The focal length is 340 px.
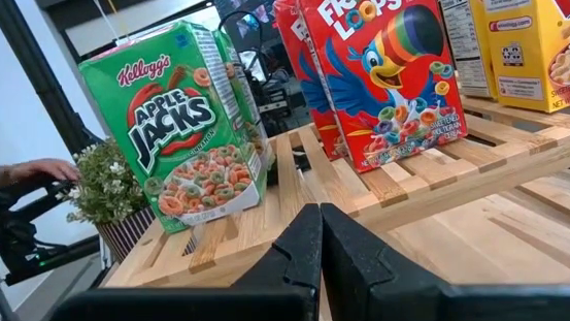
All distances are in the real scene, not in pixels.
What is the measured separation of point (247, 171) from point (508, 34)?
7.27 inches

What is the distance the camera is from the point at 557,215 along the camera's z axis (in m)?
0.35

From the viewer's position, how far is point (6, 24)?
622mm

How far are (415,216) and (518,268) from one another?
0.21 meters

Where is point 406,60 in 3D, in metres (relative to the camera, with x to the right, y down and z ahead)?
(0.072, -0.059, 0.195)

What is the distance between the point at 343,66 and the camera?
0.20 m

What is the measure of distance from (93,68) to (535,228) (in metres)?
0.43

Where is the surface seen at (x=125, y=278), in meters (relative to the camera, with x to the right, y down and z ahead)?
(-0.094, 0.069, 0.197)

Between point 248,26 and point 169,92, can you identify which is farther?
point 248,26

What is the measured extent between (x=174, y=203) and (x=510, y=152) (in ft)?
0.67

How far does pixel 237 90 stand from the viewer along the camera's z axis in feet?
0.88

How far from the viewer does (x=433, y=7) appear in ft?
0.61

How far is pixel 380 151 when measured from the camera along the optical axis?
21.2 centimetres

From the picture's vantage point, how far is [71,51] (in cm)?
392.2

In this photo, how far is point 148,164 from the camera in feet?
0.71

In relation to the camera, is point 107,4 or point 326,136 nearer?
point 326,136

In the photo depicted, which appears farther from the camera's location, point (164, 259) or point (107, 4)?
point (107, 4)

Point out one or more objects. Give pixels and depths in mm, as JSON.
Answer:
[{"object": "red box", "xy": [382, 66], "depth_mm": 197}, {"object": "green box", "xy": [187, 128], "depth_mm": 210}, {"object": "rack", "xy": [297, 188], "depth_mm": 235}]
